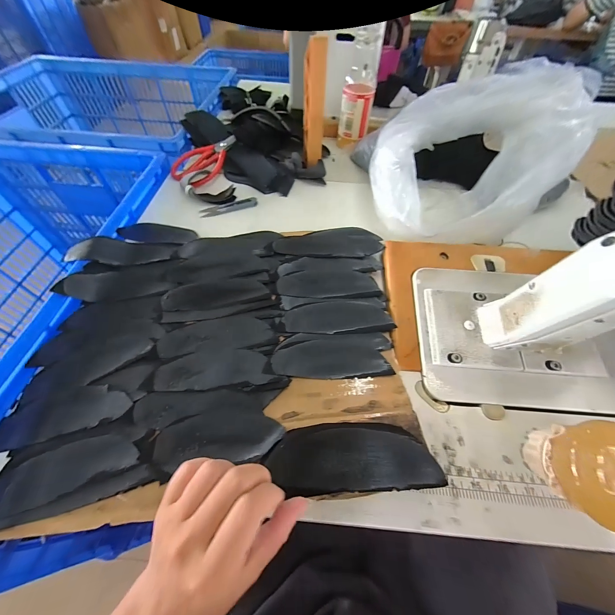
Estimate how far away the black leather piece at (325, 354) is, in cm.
32.0
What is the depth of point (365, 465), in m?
0.225
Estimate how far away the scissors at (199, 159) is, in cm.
52.8
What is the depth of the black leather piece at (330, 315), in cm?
34.4
